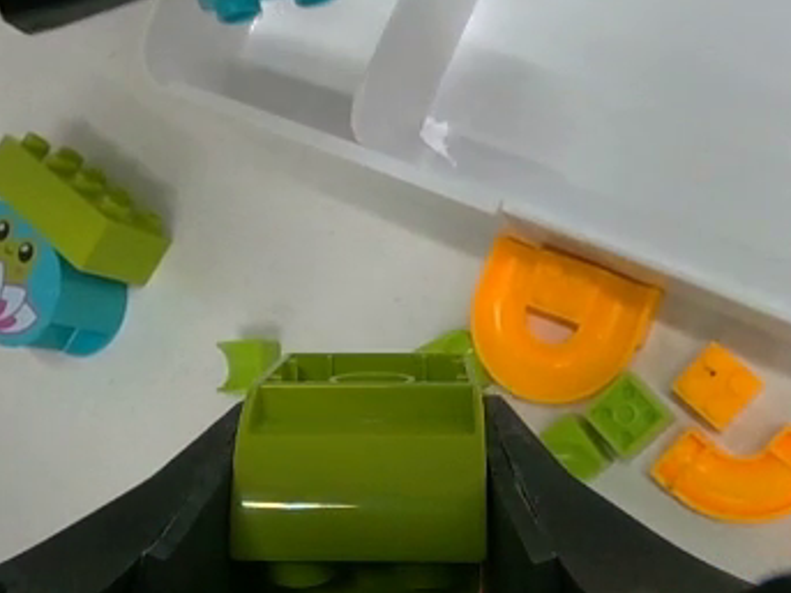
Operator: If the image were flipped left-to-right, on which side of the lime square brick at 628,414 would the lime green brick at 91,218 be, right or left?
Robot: Right
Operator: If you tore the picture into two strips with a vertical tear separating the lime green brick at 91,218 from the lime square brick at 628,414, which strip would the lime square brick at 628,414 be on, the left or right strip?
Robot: Right
